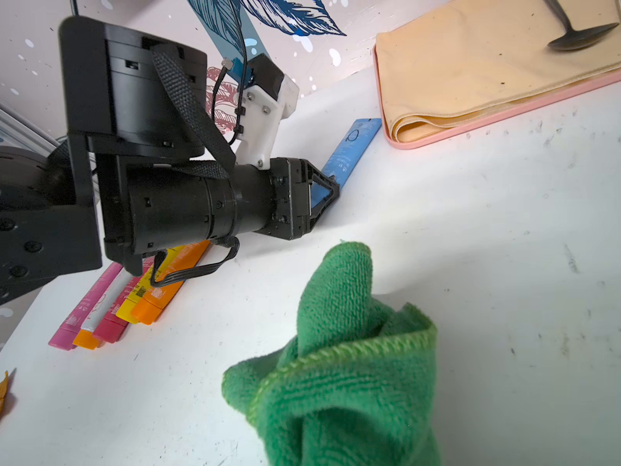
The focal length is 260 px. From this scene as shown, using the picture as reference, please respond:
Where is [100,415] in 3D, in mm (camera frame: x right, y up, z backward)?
(-232, -188, -296)

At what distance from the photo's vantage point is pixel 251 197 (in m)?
0.208

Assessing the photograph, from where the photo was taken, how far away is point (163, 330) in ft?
0.995

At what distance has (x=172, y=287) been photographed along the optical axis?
1.056 feet

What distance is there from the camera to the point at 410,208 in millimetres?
225

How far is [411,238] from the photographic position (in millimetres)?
213

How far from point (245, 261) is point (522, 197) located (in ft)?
0.833

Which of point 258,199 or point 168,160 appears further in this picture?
point 258,199

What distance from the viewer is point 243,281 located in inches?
10.95

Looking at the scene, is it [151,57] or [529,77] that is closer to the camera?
[151,57]

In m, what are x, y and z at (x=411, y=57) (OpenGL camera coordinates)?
(0.118, 0.190, -0.297)

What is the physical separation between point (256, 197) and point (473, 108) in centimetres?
20.6

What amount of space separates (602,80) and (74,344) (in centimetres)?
61.9

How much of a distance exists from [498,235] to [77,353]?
0.510 metres

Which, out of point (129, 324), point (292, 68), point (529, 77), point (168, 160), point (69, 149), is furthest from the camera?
point (292, 68)

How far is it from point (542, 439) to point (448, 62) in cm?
30.1

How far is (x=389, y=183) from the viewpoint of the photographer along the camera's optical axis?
245 millimetres

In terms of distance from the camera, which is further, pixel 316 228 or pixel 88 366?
pixel 88 366

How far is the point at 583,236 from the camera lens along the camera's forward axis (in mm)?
161

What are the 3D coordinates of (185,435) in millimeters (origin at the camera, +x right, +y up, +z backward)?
(-111, -169, -237)

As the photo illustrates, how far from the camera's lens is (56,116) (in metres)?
0.638

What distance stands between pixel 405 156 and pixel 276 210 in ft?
0.439

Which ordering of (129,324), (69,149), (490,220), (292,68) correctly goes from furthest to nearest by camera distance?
(292,68)
(129,324)
(490,220)
(69,149)
